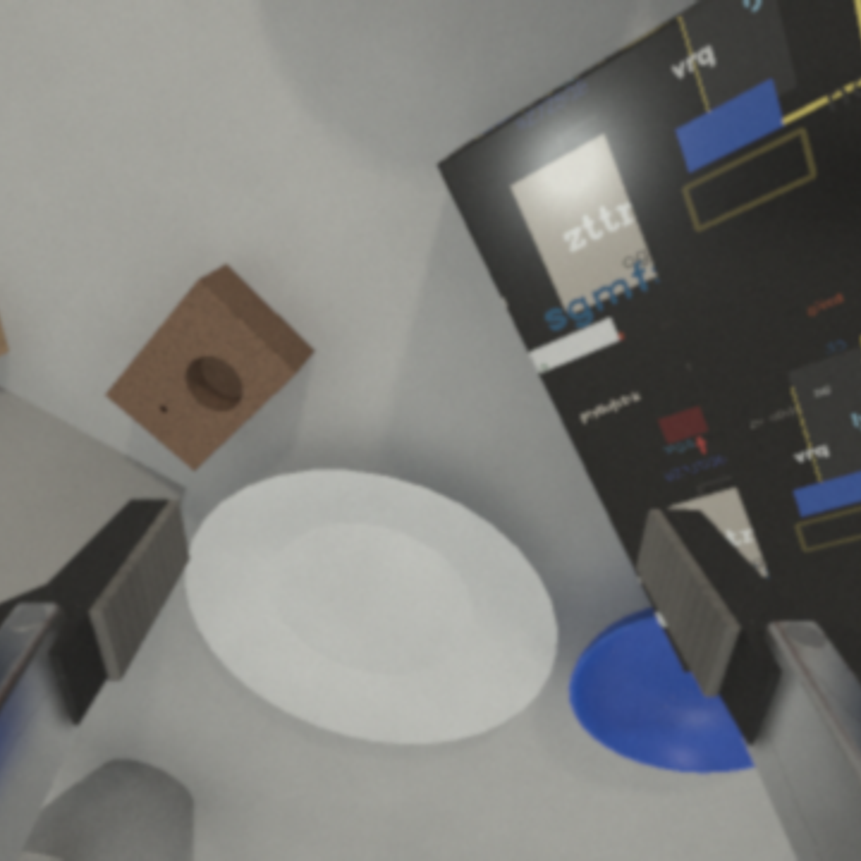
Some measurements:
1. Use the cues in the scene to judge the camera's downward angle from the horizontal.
~59°.
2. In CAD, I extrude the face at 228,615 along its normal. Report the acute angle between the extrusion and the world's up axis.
~23°.
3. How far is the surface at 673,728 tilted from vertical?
~48°.
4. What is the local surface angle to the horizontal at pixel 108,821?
~69°.
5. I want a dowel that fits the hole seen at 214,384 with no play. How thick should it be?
~3 centimetres.
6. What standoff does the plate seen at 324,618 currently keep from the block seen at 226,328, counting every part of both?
~2 centimetres.
